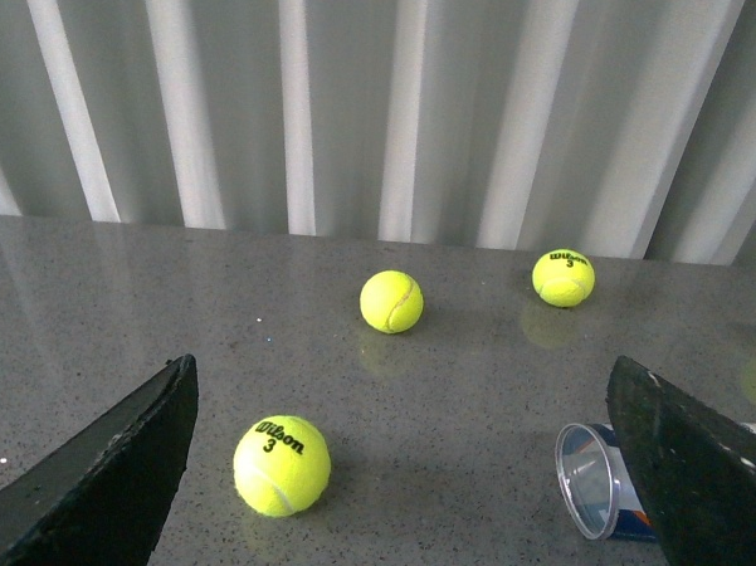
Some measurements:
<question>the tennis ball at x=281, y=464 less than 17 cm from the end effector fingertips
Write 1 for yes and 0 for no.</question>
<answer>0</answer>
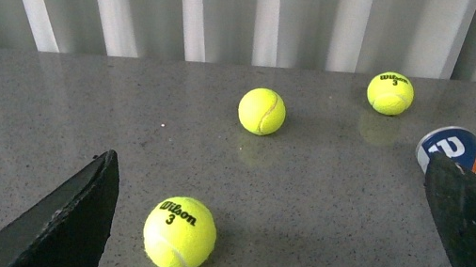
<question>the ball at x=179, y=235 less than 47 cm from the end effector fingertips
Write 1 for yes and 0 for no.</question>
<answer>1</answer>
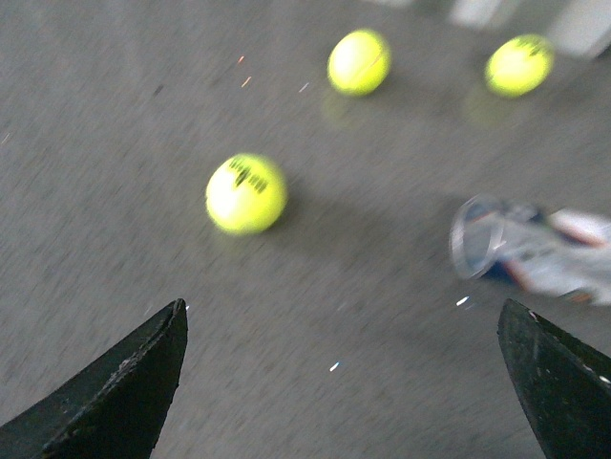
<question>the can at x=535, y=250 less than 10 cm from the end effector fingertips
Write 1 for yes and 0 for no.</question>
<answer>0</answer>
